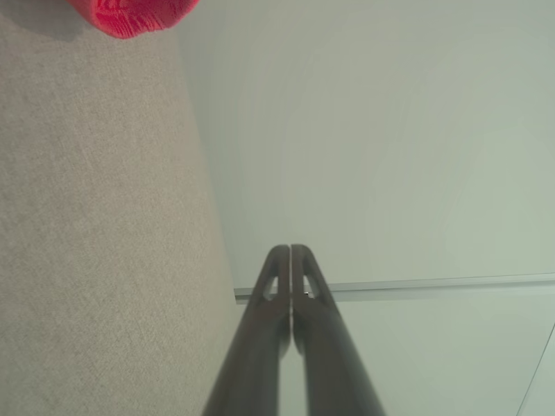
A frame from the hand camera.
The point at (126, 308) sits 0.233 metres from the camera.
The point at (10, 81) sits 0.161 metres from the camera.
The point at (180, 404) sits 0.297 metres from the camera.
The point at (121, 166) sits 0.243 metres from the camera.
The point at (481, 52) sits 0.494 metres from the camera.
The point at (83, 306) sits 0.196 metres from the camera.
